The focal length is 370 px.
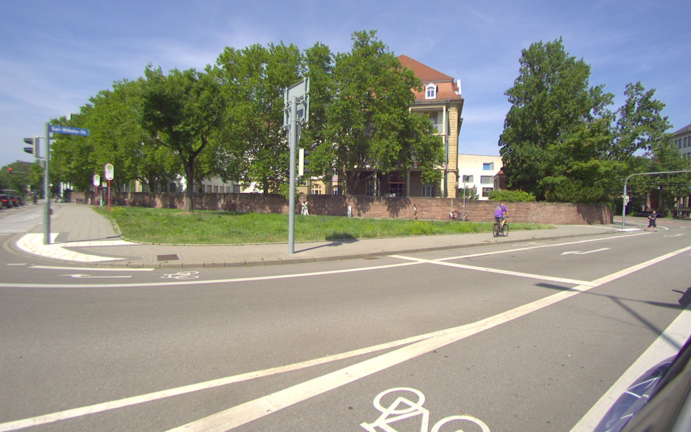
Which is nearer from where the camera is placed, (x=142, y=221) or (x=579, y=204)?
(x=142, y=221)

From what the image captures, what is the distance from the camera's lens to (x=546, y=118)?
1854 inches

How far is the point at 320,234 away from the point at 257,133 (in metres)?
32.7

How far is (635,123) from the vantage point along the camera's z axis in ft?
137

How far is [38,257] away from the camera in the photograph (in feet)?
30.7

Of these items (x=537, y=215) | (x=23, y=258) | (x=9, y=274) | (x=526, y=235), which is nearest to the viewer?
(x=9, y=274)

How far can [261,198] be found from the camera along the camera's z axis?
44381 mm

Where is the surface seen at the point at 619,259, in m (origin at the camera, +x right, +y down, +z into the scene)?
(8.78, 1.34, 11.97)

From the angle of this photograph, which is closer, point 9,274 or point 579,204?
point 9,274

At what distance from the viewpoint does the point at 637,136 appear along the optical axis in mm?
39433

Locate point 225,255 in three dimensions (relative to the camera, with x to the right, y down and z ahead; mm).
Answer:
(-3411, 1072, 10402)

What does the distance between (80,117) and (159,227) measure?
58.8 meters

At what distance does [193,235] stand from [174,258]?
3798 mm

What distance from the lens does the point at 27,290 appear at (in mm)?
6232

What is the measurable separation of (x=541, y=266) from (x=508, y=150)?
67038mm

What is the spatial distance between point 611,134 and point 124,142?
54265 mm

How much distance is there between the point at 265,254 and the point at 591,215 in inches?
1685

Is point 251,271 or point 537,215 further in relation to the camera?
point 537,215

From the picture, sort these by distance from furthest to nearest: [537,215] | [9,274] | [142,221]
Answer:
[537,215] > [142,221] > [9,274]

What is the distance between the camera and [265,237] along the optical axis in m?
13.7

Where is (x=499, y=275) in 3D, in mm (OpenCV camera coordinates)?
(3658, 1363, 8816)

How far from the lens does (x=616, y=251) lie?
14449 millimetres

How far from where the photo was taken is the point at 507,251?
46.1 ft
